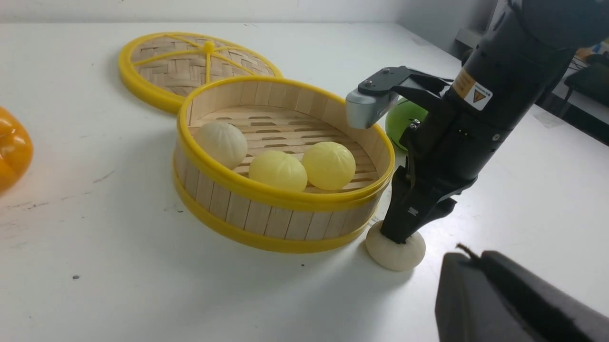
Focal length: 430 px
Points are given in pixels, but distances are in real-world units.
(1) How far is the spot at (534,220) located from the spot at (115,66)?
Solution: ~22.7 in
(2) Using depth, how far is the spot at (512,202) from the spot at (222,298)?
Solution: ~16.0 in
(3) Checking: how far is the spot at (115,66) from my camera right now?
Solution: ~22.5 in
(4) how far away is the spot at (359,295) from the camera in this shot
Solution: ~14.6 in
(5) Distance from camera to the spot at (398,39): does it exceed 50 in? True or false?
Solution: false
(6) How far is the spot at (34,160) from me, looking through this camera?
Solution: ~15.7 in
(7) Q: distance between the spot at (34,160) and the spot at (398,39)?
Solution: ~32.8 in
